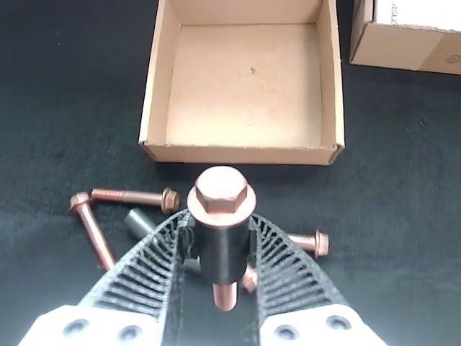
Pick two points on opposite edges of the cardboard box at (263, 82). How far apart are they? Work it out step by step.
Real span ≈ 15.8 cm
Edges: (147, 82), (341, 82)
Span in pixels = 341 - 147 = 194 px
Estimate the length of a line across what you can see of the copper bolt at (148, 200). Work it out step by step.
Real span ≈ 6.3 cm
Edges: (107, 200), (179, 200)
Span in pixels = 179 - 107 = 72 px
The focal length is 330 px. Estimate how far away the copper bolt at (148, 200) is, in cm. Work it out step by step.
Distance from the camera = focal length × real span / span in pixels = 330 × 6.3 / 72 = 28.9 cm
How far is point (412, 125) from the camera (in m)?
0.29
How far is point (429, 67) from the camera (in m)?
0.29
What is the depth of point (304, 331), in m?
0.07
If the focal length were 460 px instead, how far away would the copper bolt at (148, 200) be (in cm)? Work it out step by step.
Distance from the camera = focal length × real span / span in pixels = 460 × 6.3 / 72 = 40.2 cm
